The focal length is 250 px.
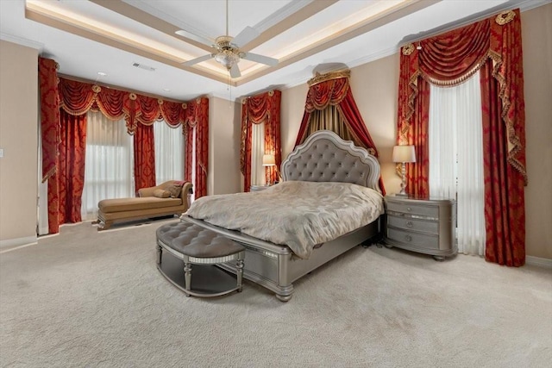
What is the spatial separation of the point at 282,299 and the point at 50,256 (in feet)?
10.2

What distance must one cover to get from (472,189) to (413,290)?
6.08 ft

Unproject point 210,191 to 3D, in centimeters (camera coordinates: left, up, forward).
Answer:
(167, -20, 646)

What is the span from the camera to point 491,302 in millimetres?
2127

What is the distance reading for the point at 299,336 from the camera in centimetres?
171

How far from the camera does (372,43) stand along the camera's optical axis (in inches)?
149

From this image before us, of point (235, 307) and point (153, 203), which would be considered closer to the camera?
point (235, 307)

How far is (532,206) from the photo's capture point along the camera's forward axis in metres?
2.91

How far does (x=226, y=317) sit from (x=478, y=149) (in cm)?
357

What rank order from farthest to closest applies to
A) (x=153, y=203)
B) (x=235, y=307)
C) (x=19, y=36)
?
(x=153, y=203) → (x=19, y=36) → (x=235, y=307)

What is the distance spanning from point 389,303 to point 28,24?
17.3 feet

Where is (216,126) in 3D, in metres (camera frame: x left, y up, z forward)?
(1.48, 1.45, 6.34)

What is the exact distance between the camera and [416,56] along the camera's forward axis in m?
3.60

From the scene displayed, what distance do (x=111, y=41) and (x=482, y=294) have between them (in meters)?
5.54

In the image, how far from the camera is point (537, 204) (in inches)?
113

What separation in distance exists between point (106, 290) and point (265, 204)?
5.66 feet

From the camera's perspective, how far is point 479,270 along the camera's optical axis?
281 centimetres

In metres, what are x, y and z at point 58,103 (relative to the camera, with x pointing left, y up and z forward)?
(3.82, 1.41, 4.42)

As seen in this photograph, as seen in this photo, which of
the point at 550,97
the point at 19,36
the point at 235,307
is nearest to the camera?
the point at 235,307

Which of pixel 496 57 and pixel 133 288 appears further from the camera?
pixel 496 57

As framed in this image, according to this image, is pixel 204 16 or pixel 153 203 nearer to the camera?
pixel 204 16

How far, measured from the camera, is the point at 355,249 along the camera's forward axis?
11.5ft

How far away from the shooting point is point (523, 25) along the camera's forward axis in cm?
292
